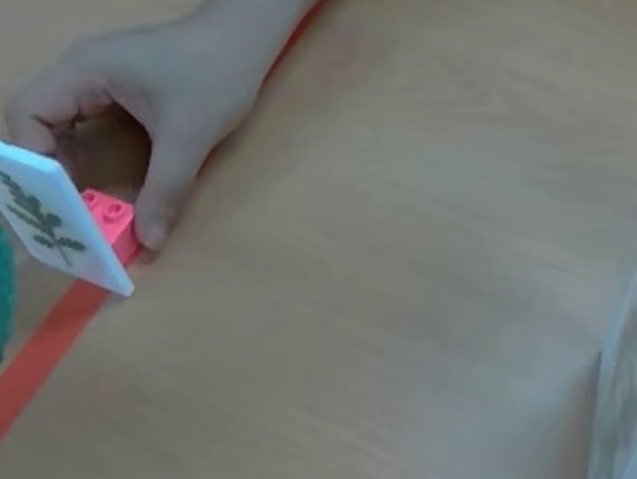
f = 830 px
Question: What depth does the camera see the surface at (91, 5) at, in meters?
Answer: 0.53 meters.

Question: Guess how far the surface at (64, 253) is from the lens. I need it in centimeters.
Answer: 39 centimeters.

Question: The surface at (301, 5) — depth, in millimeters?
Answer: 444 millimeters.

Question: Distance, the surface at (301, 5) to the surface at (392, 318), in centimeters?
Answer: 18 centimeters.

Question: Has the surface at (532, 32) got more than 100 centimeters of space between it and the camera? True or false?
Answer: False.

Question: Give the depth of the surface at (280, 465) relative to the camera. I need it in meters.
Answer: 0.35 meters.

